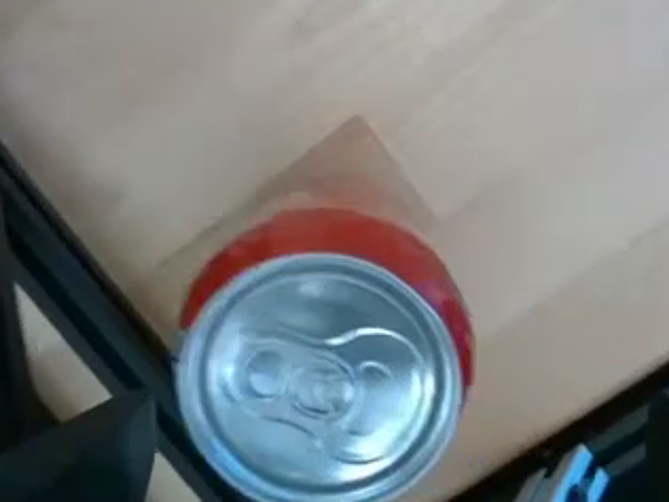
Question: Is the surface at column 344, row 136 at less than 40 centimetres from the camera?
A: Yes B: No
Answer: A

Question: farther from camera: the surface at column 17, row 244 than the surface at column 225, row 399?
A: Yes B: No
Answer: A

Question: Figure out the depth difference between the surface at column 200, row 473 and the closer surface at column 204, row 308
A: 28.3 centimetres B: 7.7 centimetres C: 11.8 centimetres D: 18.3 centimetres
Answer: C

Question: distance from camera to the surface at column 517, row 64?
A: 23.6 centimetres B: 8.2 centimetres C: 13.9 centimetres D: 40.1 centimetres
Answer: A

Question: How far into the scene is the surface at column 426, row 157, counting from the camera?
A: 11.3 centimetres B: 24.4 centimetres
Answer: B

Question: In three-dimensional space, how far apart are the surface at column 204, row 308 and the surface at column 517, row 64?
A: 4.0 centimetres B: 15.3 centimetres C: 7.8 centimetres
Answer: B

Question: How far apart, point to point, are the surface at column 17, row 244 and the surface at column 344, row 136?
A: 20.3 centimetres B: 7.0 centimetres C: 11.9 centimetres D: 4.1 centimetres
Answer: C

